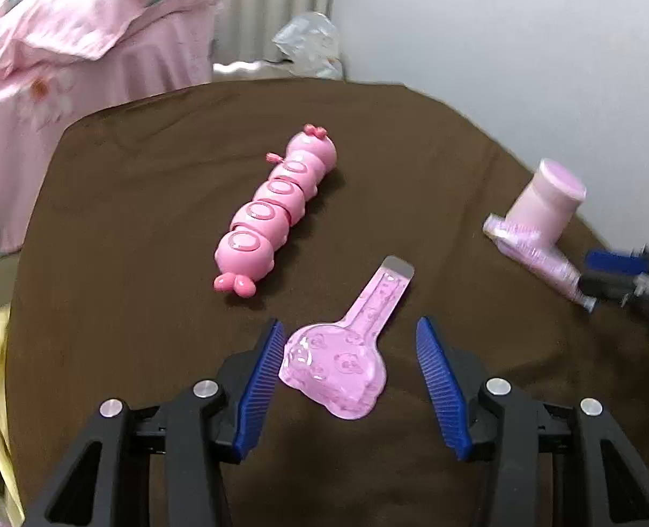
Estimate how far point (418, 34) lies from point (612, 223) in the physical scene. 90.1 centimetres.
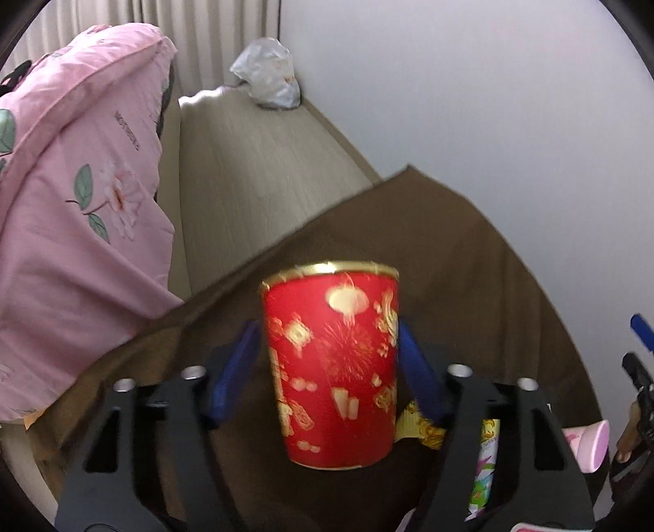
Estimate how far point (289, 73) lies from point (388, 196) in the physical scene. 133.4 centimetres.
